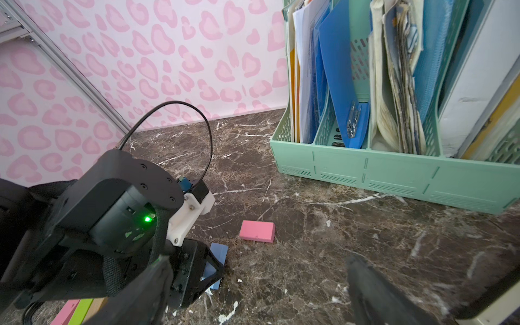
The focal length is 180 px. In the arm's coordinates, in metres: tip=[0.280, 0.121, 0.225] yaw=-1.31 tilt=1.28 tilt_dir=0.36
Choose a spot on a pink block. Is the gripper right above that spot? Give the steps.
Pink block: at (257, 230)
Spot straight below the gripper: below the picture
Offset right in the picture ≈ -0.063 m
Offset up in the picture ≈ 0.121 m
Picture right, in the arm's axes = (cos(yaw), sin(yaw)) = (cos(-1.31), sin(-1.31)) = (0.258, -0.966)
Picture up, in the arm's axes = (-sin(yaw), cos(yaw)) = (0.966, 0.258)
Move = offset right * picture right + offset up * picture up = -0.063 * (0.258, -0.966) + 0.121 * (0.966, 0.258) = (0.101, 0.092) m
New position = tip + move = (0.280, 0.121) + (0.101, 0.092) = (0.381, 0.213) m
Length of the move = sqrt(0.101^2 + 0.092^2) = 0.137 m
Lined up (within 0.02 m)? 0.137 >= 0.02, so no
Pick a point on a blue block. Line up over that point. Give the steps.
Blue block: at (219, 249)
Spot straight below the gripper: below the picture
Offset right in the picture ≈ -0.135 m
Offset up in the picture ≈ 0.100 m
Picture right, in the arm's axes = (cos(yaw), sin(yaw)) = (cos(-1.31), sin(-1.31)) = (0.258, -0.966)
Picture up, in the arm's axes = (-sin(yaw), cos(yaw)) = (0.966, 0.258)
Move = offset right * picture right + offset up * picture up = -0.135 * (0.258, -0.966) + 0.100 * (0.966, 0.258) = (0.062, 0.156) m
New position = tip + move = (0.280, 0.121) + (0.062, 0.156) = (0.342, 0.277) m
Length of the move = sqrt(0.062^2 + 0.156^2) = 0.168 m
Lined up before the move (within 0.02 m)? 0.168 >= 0.02, so no
